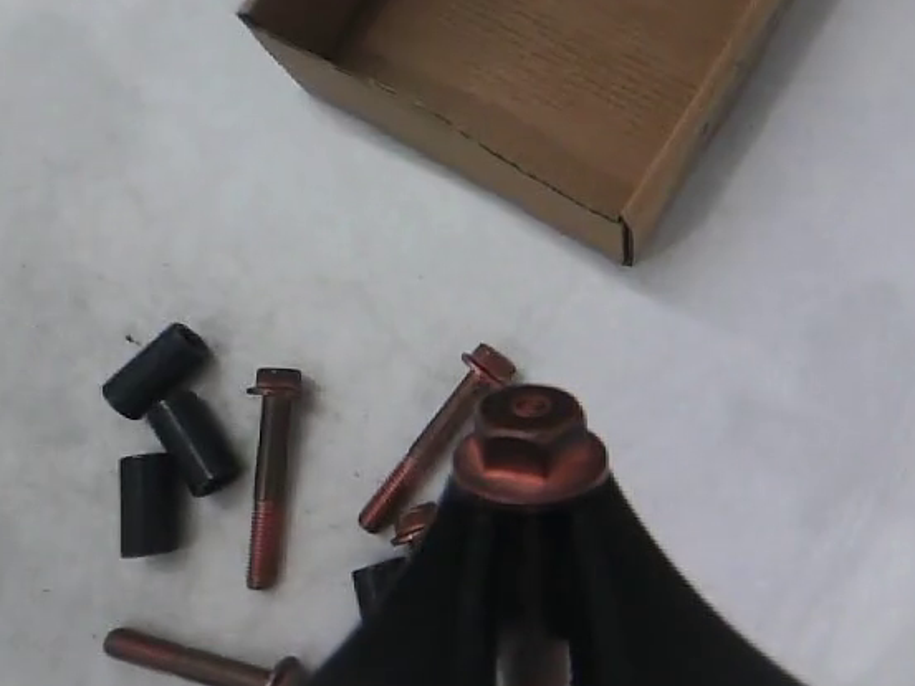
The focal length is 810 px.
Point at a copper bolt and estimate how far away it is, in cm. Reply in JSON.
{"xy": [492, 371], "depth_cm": 27.1}
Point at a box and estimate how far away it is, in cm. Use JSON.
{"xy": [561, 58], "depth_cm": 29.8}
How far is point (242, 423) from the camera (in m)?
0.29
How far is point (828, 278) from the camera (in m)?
0.27
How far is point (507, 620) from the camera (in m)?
0.10
